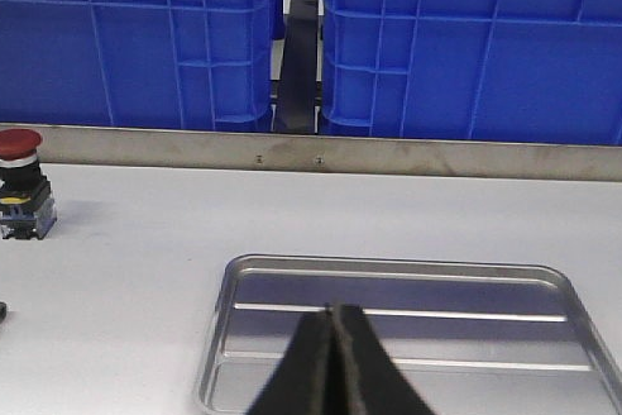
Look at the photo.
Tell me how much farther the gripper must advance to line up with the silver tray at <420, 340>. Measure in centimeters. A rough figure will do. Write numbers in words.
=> Twenty-three centimetres
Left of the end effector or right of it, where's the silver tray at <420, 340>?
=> Right
